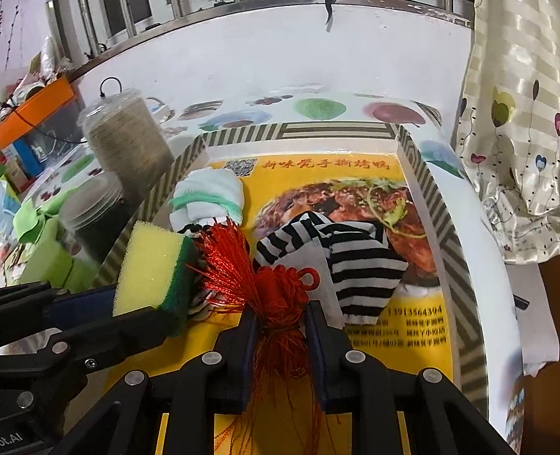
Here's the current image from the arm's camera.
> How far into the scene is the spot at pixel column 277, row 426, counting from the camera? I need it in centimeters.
Approximately 9.7 cm.
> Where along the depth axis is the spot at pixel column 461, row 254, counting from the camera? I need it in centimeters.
Around 11.7 cm.
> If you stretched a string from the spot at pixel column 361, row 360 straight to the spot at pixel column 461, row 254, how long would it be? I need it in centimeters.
The distance is about 9.1 cm.
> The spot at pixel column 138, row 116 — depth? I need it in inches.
About 8.0 in from the camera.
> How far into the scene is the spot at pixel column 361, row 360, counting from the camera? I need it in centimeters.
Its depth is about 7.4 cm.
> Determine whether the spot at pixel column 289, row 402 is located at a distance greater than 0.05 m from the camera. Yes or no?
yes
